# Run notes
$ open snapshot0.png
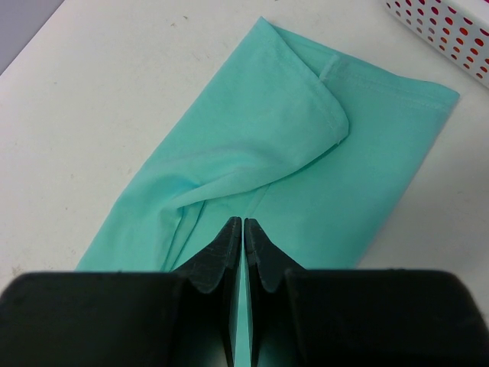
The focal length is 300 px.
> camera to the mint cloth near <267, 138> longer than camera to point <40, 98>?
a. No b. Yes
a. No
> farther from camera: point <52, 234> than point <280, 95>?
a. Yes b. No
a. Yes
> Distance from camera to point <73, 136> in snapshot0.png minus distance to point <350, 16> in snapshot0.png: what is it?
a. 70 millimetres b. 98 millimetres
b. 98 millimetres
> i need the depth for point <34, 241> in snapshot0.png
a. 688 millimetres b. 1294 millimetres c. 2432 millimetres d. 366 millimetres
d. 366 millimetres
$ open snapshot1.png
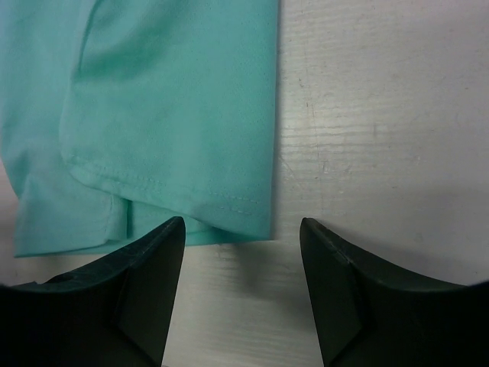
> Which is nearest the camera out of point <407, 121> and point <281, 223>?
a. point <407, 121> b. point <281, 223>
a. point <407, 121>
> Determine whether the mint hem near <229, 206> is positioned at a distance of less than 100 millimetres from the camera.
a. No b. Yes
a. No
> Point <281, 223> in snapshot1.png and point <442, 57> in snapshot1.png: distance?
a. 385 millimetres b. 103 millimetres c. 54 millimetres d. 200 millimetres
b. 103 millimetres
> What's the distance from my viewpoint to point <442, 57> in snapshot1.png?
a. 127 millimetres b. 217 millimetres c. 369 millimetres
a. 127 millimetres
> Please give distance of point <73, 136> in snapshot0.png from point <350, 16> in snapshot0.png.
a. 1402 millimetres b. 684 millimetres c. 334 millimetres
c. 334 millimetres
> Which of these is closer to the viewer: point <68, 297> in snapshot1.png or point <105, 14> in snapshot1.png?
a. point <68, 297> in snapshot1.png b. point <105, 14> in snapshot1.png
a. point <68, 297> in snapshot1.png
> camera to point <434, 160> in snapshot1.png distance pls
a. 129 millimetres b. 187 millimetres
a. 129 millimetres
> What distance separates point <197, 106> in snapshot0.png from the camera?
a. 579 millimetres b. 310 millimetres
b. 310 millimetres
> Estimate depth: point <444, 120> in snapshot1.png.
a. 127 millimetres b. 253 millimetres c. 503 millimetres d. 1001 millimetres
a. 127 millimetres
